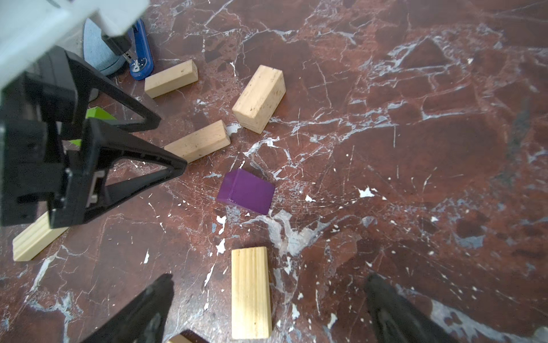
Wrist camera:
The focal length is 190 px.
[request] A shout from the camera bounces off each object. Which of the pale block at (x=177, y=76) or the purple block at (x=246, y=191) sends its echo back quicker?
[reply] The purple block.
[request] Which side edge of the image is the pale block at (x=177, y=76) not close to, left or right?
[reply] Right.
